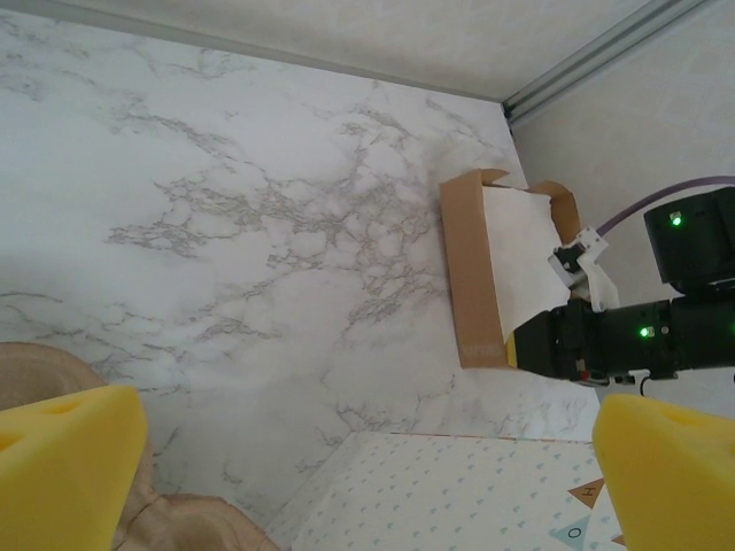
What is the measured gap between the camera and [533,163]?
729 mm

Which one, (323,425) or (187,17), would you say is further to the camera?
(187,17)

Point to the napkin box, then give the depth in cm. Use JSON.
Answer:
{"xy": [505, 270], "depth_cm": 51.4}

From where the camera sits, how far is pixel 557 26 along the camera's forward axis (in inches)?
21.70

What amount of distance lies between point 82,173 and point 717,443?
14.01 inches

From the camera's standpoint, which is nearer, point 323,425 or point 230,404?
point 230,404

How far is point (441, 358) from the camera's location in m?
0.461

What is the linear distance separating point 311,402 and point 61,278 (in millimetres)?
197

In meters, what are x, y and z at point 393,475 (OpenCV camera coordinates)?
(0.017, 0.125, 0.276)

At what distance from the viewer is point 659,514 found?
0.075m

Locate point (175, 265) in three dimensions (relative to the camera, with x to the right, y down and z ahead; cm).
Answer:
(-13.9, -0.6, 32.6)

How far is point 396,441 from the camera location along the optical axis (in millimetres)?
314

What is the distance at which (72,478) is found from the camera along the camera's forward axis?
74 mm

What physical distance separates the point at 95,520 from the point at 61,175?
0.948 ft

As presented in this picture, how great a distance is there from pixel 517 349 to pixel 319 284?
191 millimetres

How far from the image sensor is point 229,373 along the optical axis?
0.329 m

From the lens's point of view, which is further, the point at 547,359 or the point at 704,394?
the point at 704,394

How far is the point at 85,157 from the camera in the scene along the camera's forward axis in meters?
0.309
